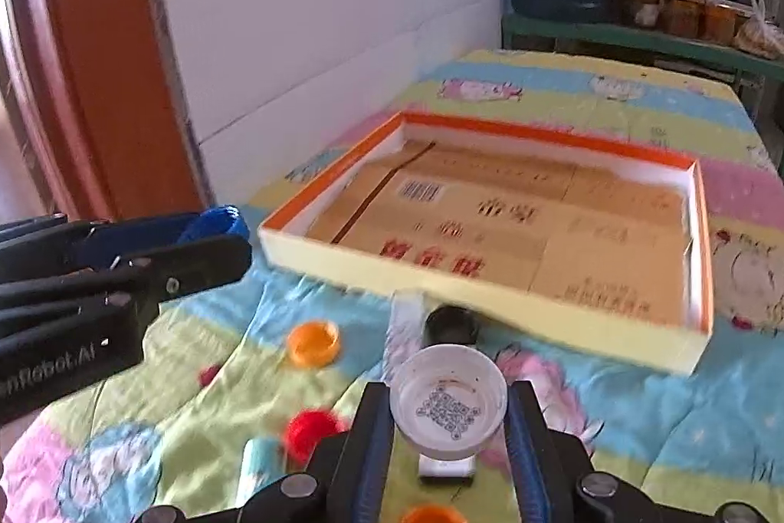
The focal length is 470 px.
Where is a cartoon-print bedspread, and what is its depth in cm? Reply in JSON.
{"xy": [725, 429], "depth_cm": 21.8}
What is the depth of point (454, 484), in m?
0.207
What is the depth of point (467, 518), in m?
0.193
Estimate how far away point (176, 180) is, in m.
0.331
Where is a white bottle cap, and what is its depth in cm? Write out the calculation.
Location: (451, 403)
Edges: (412, 356), (486, 442)
Size in the image = √((486 − 412)² + (442 − 356)²) = 113 px
Actual size ≈ 3.1 cm
Distance = focal length × actual size ÷ size in the image = 470 × 3.1 ÷ 113 = 12.9 cm
